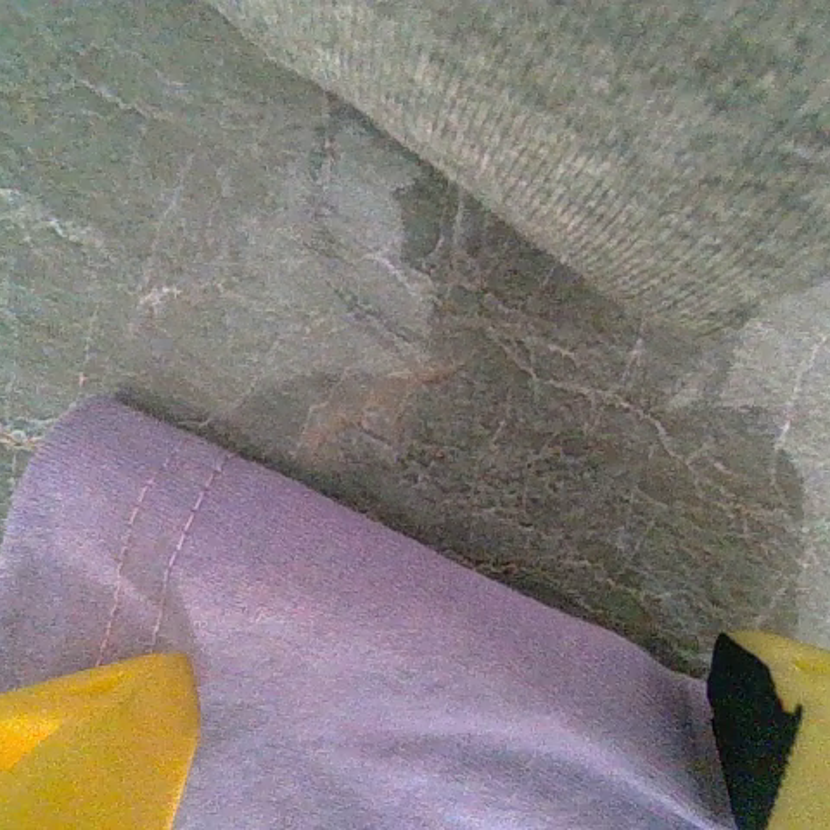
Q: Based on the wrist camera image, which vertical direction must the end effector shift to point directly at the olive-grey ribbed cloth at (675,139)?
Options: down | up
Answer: up
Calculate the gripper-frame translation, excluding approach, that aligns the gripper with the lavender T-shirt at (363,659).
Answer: 1.2 centimetres left, 0.3 centimetres up
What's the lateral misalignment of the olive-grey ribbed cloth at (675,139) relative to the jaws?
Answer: 1.4 centimetres right
